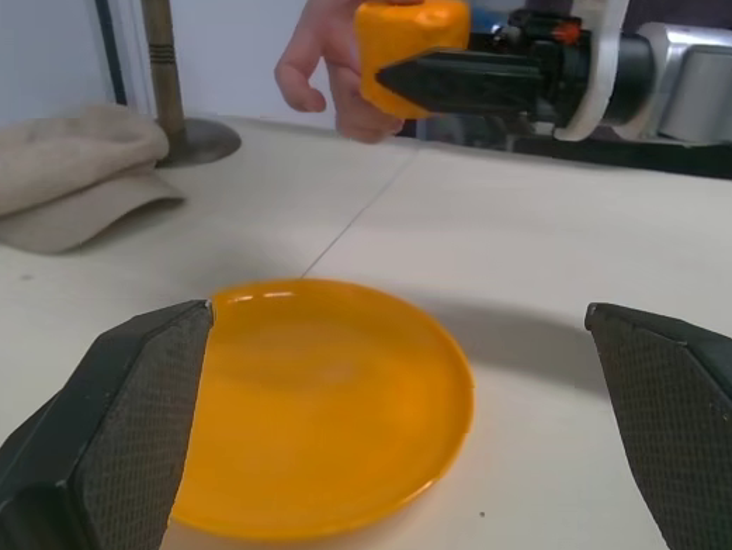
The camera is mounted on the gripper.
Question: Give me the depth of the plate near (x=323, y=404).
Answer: About 11.8 in

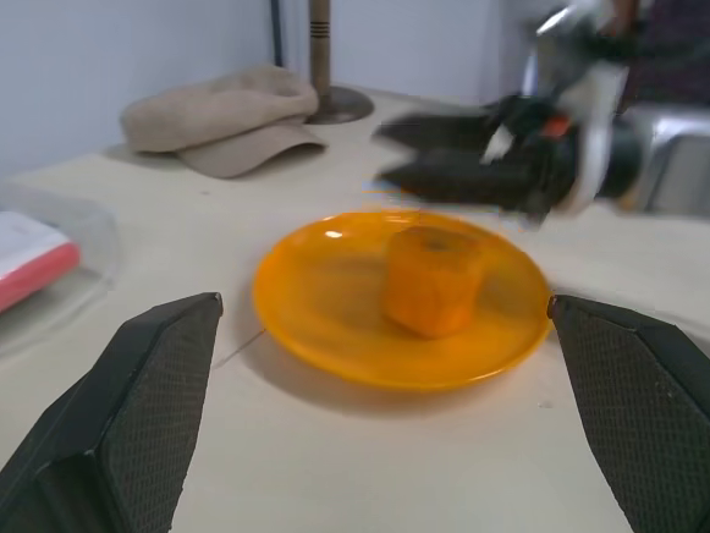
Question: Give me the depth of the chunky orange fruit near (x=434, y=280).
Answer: About 10.8 in

